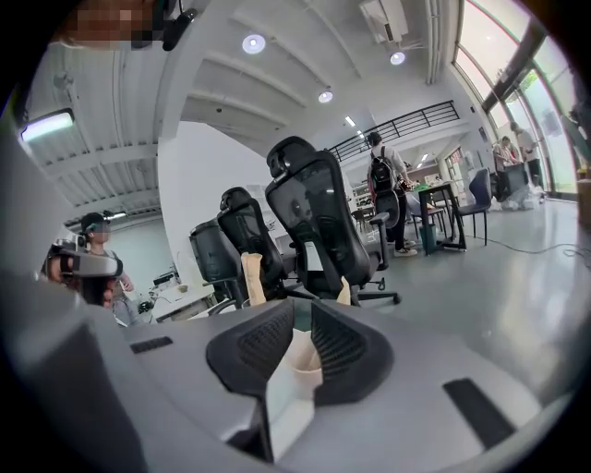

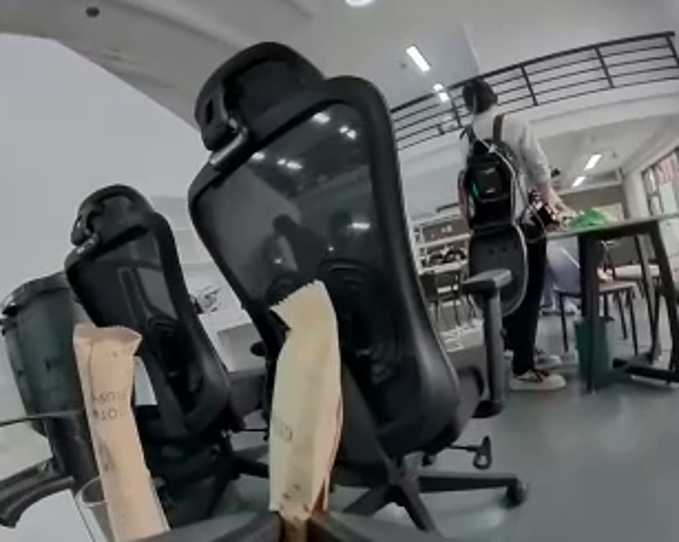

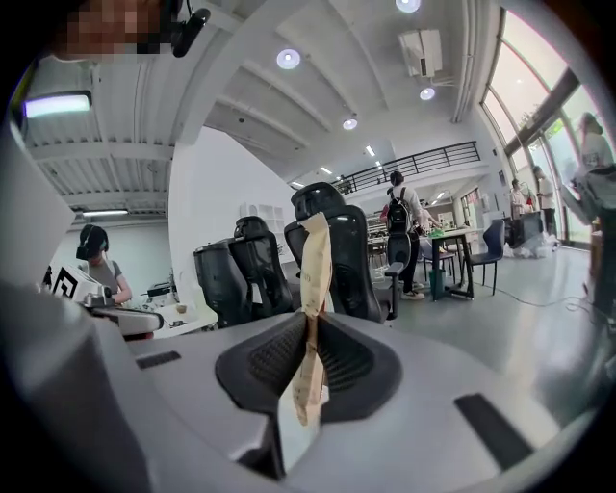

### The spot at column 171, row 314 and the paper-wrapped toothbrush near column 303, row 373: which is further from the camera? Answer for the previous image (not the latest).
the spot at column 171, row 314

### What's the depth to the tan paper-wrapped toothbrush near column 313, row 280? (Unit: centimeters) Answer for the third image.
approx. 11 centimetres

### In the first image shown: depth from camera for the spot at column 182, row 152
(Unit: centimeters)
approx. 187 centimetres

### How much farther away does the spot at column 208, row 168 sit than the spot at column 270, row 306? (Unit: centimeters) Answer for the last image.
approx. 111 centimetres

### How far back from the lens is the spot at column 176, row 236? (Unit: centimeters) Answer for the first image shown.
approx. 129 centimetres

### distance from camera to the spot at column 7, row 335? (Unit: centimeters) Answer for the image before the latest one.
approx. 105 centimetres

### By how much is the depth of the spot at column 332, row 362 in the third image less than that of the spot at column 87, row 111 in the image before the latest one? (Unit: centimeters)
233 centimetres

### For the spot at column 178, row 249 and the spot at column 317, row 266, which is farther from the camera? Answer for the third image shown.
the spot at column 178, row 249

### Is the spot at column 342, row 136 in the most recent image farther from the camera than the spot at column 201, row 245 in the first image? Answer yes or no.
yes

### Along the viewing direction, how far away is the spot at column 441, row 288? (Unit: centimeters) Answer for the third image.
approx. 133 centimetres

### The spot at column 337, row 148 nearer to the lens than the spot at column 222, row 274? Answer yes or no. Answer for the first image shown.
no

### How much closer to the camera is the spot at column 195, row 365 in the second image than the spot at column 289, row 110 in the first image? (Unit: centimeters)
388 centimetres

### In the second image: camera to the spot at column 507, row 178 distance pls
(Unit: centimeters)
approx. 153 centimetres

